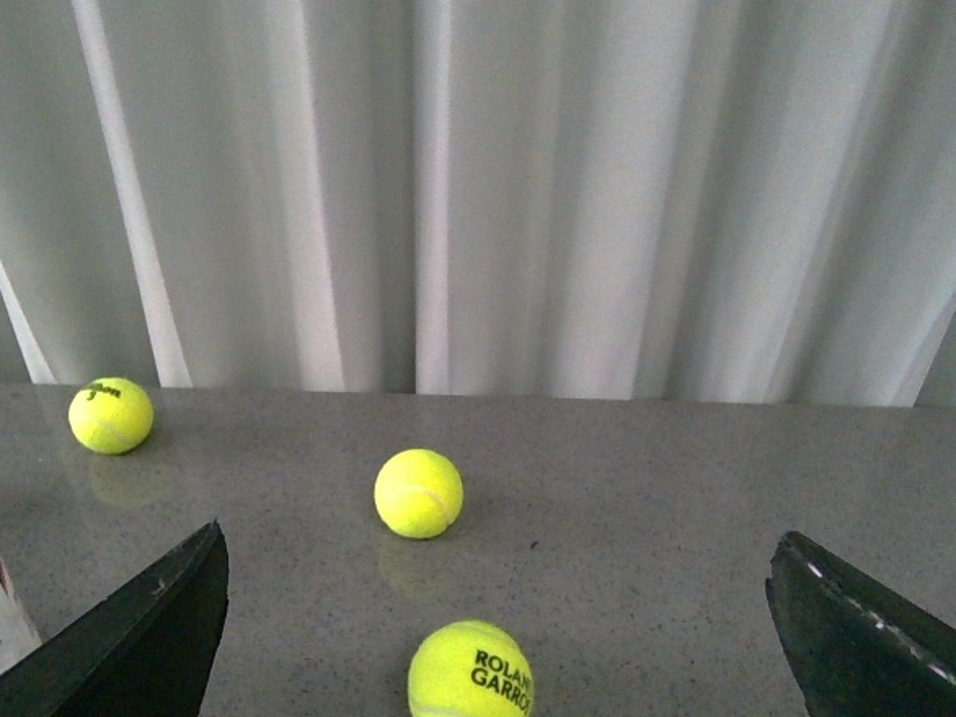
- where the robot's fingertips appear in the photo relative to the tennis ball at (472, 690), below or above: above
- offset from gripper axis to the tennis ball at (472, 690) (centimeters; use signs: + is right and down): 1.1, 22.0
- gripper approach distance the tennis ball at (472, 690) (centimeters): 13.3
